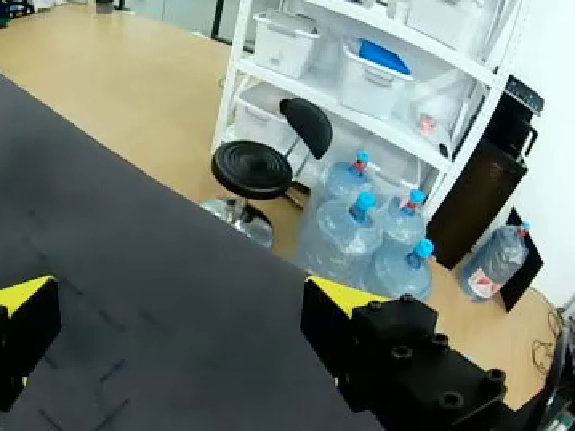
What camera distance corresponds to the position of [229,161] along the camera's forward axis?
1218mm

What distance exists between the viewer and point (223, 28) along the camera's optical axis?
10.257 feet

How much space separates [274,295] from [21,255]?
322 mm

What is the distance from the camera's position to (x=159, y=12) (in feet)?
10.474

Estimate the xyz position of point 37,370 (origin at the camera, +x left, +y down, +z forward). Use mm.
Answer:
(230, 171, 245)

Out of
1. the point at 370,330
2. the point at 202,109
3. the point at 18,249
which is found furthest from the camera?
the point at 202,109

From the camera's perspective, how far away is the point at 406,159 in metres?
1.659

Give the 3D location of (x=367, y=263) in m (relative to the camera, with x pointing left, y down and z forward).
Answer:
(-0.283, 0.169, 1.153)

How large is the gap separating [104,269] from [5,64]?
9.178 ft

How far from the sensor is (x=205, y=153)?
5.970ft

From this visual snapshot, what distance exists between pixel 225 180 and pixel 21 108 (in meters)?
0.735

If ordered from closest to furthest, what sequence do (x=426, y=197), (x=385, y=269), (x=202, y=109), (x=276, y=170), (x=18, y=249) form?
(x=18, y=249)
(x=385, y=269)
(x=276, y=170)
(x=426, y=197)
(x=202, y=109)

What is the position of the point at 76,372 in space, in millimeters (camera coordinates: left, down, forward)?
(194, 169, 265)

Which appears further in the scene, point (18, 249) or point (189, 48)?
point (189, 48)

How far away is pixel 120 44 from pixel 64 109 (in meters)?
1.277

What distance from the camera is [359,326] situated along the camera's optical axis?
0.086 m

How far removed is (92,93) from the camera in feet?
6.173

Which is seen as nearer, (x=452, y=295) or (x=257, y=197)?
(x=257, y=197)

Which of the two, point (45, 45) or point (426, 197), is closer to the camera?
point (426, 197)

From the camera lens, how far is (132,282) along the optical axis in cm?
36.3

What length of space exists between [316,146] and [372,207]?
0.996 ft

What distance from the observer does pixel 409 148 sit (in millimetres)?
1352

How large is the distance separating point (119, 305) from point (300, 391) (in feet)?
0.739
